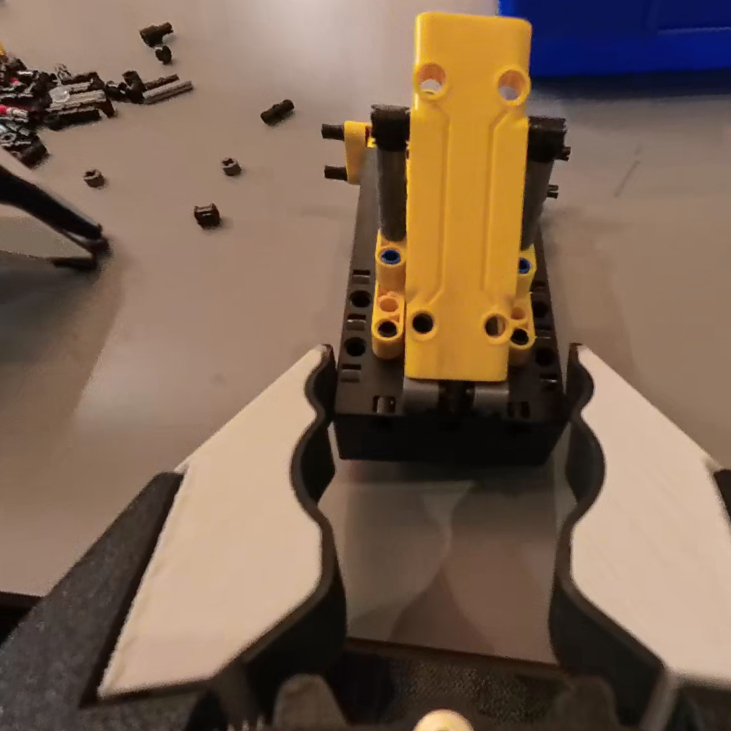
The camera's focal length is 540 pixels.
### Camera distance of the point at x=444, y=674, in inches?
7.2

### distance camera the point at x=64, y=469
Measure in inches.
7.1

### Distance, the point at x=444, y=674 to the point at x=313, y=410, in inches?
5.1

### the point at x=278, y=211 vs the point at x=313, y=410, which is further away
point at x=278, y=211

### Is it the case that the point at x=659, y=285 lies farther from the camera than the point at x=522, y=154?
yes

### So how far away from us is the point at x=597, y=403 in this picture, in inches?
4.0

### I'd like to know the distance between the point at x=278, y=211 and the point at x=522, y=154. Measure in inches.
5.8

